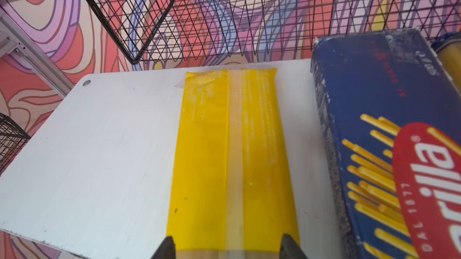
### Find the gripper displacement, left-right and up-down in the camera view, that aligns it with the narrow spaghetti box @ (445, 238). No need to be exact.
Right: 8 cm; up: 1 cm.

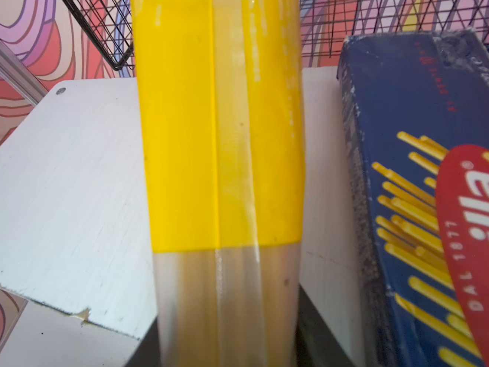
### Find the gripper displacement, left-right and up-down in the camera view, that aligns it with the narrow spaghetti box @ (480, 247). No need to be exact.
Right: 8 cm; up: 3 cm.

